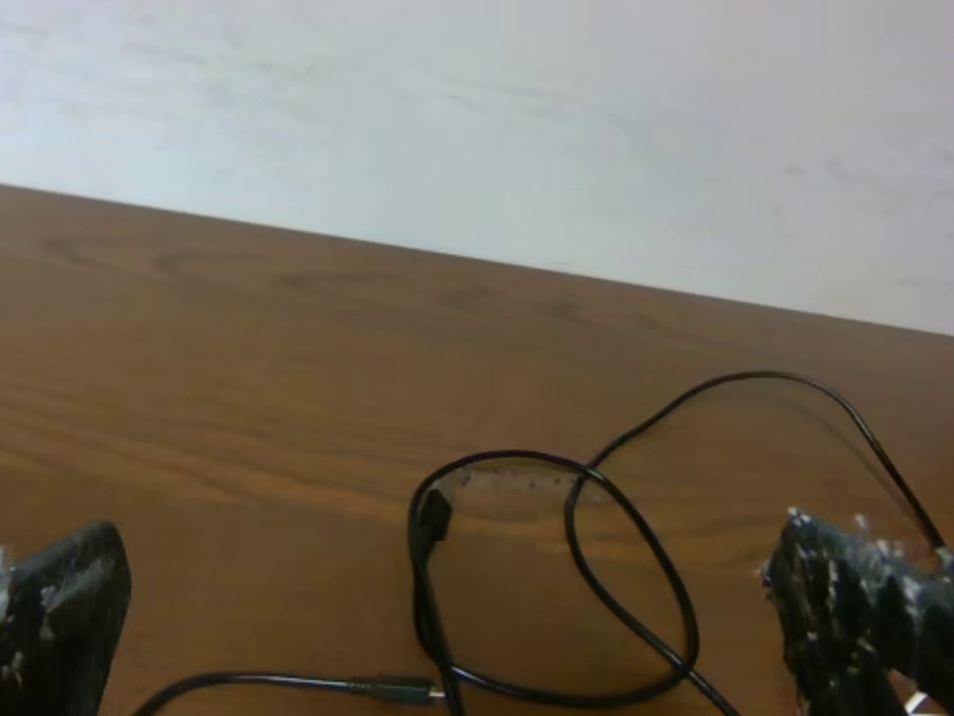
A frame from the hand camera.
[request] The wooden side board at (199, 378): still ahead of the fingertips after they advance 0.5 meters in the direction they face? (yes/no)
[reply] no
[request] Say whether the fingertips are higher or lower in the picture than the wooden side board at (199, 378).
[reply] In the picture, the fingertips appear lower than the wooden side board at (199, 378).
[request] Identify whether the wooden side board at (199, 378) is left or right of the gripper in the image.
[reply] For the wooden side board at (199, 378), it's left.
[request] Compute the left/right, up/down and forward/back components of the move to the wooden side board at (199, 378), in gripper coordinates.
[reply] Go 0.149 meters to the left, 0.109 meters down and 0.286 meters forward.
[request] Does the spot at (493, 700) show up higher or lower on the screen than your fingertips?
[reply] The spot at (493, 700) is lower in the image.
